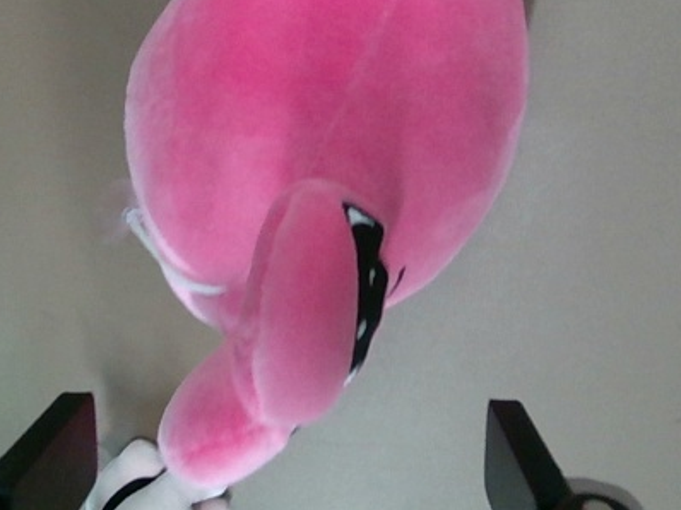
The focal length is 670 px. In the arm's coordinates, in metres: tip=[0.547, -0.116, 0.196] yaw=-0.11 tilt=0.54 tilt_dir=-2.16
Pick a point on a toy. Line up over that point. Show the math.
Toy: at (329, 130)
Spot straight below the gripper: (293, 434)
Error right in the picture: about -0.007 m (as if seen from straight overhead; perspective puts the point's pixel right of the landing spot)
Error up in the picture: about 0.053 m
Picture right, in the arm's axes = (cos(yaw), sin(yaw)) = (cos(-0.11), sin(-0.11)) = (0.994, -0.110)
Picture up, in the arm's axes = (-sin(yaw), cos(yaw)) = (0.110, 0.994)
Move = error right * picture right + error up * picture up = -0.007 * (0.994, -0.110) + 0.053 * (0.110, 0.994) = (-0.001, 0.053) m
New position = tip + move = (0.547, -0.116) + (-0.001, 0.053) = (0.546, -0.063) m
Length of the move = sqrt((-0.001)^2 + 0.053^2) = 0.053 m
Lined up before moving (within 0.02 m)? 0.053 >= 0.02, so no
